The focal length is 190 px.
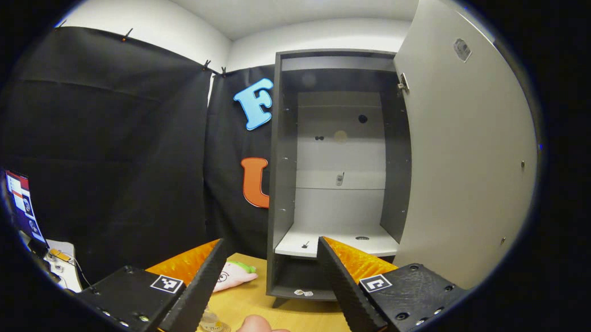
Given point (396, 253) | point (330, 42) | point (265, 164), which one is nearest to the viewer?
point (396, 253)

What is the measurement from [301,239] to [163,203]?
797mm

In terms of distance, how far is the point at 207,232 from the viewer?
1.01 m

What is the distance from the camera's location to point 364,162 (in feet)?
2.15

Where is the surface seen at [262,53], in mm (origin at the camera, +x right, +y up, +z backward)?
(-331, 1399, -1613)

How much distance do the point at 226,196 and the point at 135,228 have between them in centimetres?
59.8

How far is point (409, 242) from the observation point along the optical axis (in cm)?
33.3

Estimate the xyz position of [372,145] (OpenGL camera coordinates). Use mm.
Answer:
(300, 86, -654)

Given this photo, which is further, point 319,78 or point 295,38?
point 295,38

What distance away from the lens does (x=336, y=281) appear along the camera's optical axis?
98mm

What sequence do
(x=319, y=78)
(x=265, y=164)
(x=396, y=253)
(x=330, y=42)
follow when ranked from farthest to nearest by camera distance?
(x=330, y=42)
(x=265, y=164)
(x=319, y=78)
(x=396, y=253)

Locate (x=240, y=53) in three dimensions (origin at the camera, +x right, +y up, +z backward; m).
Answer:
(-0.609, 1.520, -1.702)

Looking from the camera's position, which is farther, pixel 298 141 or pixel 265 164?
pixel 265 164

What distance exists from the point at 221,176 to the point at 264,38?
1919 mm

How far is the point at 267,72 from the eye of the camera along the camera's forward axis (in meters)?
1.07

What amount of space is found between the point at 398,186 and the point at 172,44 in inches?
82.68

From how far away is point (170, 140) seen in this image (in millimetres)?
844

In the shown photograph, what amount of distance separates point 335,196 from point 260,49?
6.445 feet

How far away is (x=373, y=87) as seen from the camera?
602mm

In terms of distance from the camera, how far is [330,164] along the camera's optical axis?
2.241 ft

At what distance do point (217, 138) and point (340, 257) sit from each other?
1.11 metres

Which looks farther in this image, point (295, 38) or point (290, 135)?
point (295, 38)

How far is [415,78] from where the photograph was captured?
318 millimetres
